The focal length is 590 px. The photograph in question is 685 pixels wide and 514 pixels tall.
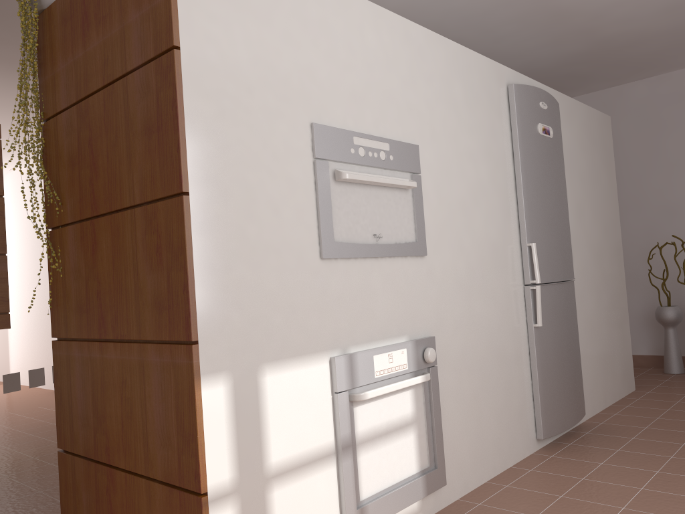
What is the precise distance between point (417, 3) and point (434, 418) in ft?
7.73

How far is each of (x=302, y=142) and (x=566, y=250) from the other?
2.03 m

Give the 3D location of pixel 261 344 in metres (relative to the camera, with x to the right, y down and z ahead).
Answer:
(-0.24, 0.26, 1.75)

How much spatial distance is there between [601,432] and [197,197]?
8.87 ft

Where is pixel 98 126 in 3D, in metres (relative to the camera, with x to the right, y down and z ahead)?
(-0.78, -0.42, 1.90)

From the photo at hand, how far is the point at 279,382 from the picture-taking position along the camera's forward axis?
1.79 meters

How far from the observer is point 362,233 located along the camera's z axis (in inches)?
83.6

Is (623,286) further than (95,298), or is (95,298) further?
(623,286)

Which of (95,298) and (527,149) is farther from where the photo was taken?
(527,149)

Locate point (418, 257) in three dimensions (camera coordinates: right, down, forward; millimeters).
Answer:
(305, 1, 2385)

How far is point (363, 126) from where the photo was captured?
86.2 inches

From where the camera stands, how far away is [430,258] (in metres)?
2.45

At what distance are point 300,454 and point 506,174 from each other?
1847mm

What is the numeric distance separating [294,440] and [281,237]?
62cm

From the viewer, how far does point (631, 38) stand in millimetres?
4195

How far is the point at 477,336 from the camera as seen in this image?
105 inches

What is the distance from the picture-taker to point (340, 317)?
6.60 feet

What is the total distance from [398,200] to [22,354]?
6172mm

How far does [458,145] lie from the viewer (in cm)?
269

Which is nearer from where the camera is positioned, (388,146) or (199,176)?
(199,176)

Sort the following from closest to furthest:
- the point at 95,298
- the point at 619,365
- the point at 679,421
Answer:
the point at 95,298, the point at 679,421, the point at 619,365

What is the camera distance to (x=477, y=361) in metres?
2.66

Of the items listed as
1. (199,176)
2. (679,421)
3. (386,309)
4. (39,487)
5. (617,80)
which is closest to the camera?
(199,176)
